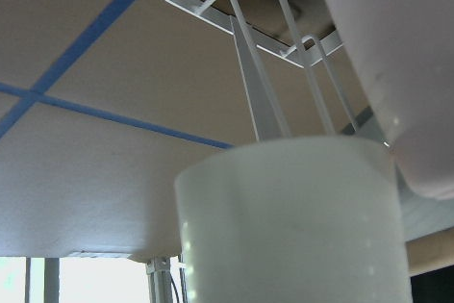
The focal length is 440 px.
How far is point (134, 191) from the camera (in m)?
0.506
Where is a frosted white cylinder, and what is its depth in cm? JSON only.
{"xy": [294, 252], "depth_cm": 9.8}
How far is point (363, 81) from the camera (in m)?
0.131
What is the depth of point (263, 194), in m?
0.100
